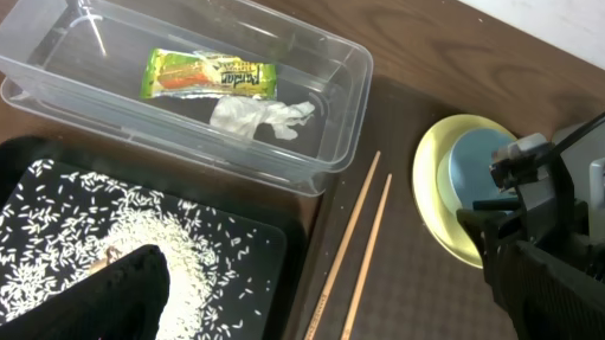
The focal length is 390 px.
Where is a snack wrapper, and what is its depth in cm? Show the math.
Position in the image: (203, 74)
Endpoints: (145, 73), (275, 74)
Size in pixels = sqrt((275 - 145)^2 + (74 - 73)^2) = 130 px
Real size: about 13.2 cm
Depth = focal length * real size / size in pixels = 390 * 13.2 / 130 = 39.6 cm
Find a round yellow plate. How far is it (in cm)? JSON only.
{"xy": [439, 139], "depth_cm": 46.9}
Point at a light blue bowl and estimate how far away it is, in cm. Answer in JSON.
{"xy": [463, 179], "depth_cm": 41.9}
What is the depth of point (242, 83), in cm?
41.5
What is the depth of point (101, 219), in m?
0.346
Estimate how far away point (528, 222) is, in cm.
29.2
